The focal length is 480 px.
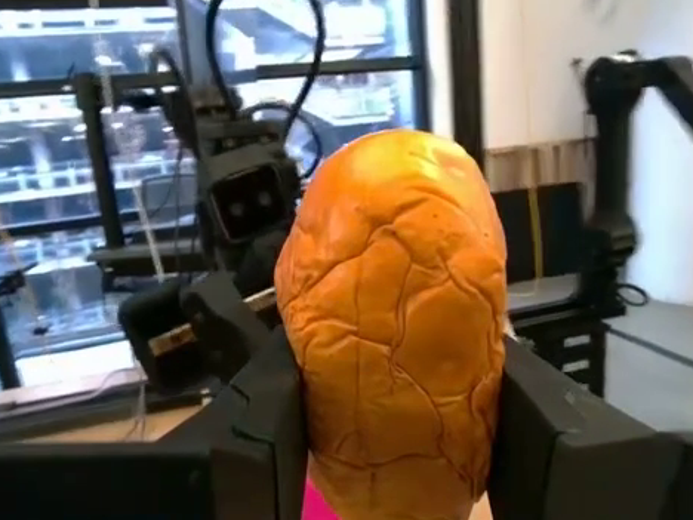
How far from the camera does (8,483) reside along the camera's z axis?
3.6 cm

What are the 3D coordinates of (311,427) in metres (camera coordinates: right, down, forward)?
(-0.006, 0.029, 0.084)

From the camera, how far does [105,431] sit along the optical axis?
2.094 feet

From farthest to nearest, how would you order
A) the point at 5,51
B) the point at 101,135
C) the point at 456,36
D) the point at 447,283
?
1. the point at 5,51
2. the point at 101,135
3. the point at 456,36
4. the point at 447,283

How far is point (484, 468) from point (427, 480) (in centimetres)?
1.2

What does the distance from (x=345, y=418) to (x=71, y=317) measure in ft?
10.49

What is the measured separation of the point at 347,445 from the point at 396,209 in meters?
0.04

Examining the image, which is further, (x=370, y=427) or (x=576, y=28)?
(x=576, y=28)

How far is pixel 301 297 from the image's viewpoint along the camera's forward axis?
0.279 ft

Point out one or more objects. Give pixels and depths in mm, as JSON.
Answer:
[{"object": "orange-brown bread roll", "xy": [391, 362], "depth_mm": 80}]

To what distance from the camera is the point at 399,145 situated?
3.45 inches

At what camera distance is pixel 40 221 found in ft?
8.92

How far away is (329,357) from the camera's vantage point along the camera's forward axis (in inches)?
3.19

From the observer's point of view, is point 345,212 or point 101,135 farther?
point 101,135

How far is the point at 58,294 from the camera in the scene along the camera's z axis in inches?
109.19

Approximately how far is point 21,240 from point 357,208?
324.7 centimetres

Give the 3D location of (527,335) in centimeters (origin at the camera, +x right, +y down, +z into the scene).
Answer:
(28.3, 11.9, 75.9)

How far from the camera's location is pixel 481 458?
0.264 feet
